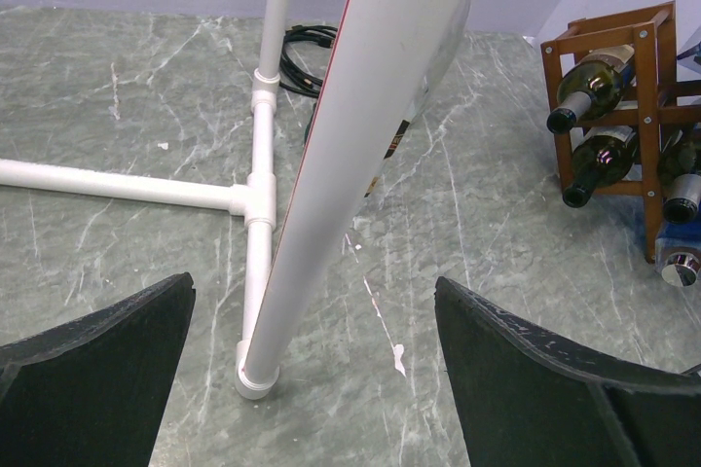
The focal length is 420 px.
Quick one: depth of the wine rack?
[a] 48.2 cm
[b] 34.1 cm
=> a
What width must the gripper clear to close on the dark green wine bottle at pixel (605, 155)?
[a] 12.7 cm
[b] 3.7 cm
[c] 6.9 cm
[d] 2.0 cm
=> c
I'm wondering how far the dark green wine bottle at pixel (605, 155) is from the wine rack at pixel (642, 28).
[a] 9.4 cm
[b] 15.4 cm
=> b
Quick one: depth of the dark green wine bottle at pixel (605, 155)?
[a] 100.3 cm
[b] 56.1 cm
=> b
